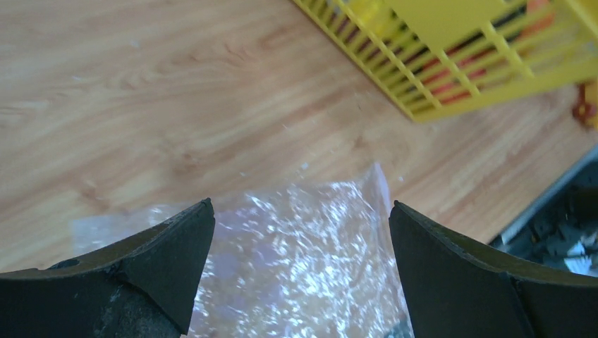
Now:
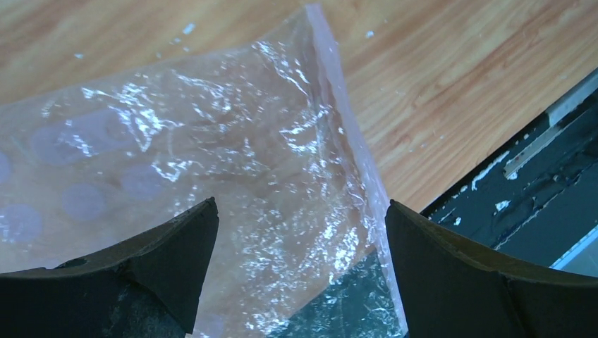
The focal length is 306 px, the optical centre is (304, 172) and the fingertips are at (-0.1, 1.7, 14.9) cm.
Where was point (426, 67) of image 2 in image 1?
[431, 200]
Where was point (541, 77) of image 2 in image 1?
[494, 212]
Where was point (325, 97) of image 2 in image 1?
[379, 212]
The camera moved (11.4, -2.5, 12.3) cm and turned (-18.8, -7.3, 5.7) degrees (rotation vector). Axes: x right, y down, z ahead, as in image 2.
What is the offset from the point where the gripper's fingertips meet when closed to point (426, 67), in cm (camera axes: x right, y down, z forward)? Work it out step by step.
In image 1: (431, 200)
Lens distortion: small
Without the rotation = (431, 200) rotated by (18.8, 7.3, -5.7) degrees = (482, 80)
Shift in x = 482 − 426 = 56 px
Pixels from centre = 482 − 304 = 178 px
Depth = (focal length × move right − pixels from centre × move ahead) / shift = (306 × 11.4 − 178 × 12.3) / 56 = (3488.4 − 2189.4) / 56 = 1299 / 56 = 23.2 cm
Right of the camera = (x − centre x) × depth / focal length = (426 − 304) × 23.2 / 306 = 9.2 cm
Down from the camera = (y − centre y) × depth / focal length = (67 − 172) × 23.2 / 306 = -8.0 cm
Offset = (right, down, depth) − fingertips = (9.2, -8.0, 23.2) − (-0.1, 1.7, 14.9) = (9.3, -9.7, 8.3) cm
Would the fingertips close on that exact spot? no
